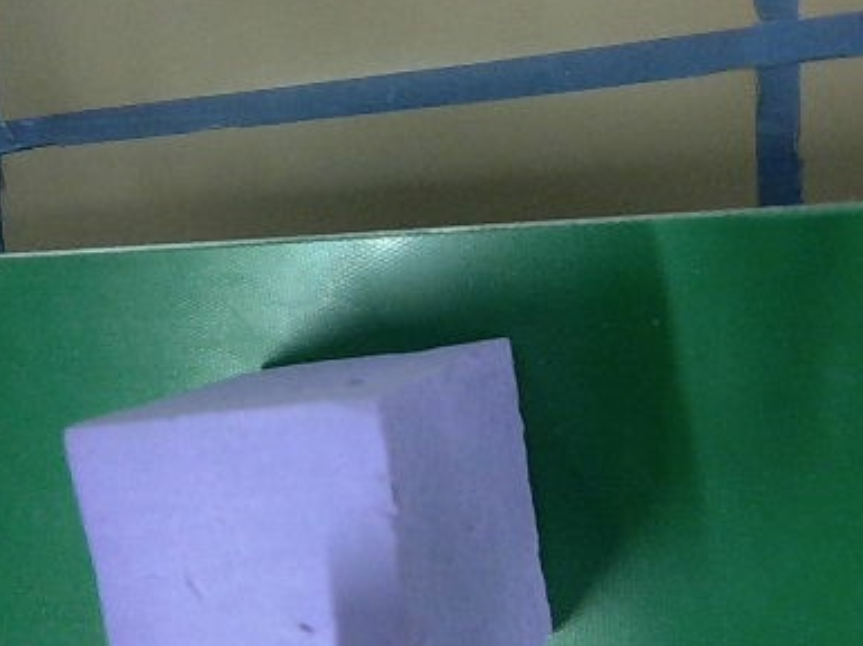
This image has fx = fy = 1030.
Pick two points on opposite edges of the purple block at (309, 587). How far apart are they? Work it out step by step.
True span ≈ 8.1 cm
Edges: (104, 618), (540, 554)
Apparent span = √((540 − 104)² + (618 − 554)²) = 441 px
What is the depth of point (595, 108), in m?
0.263
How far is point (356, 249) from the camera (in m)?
0.214
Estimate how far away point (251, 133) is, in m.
0.301
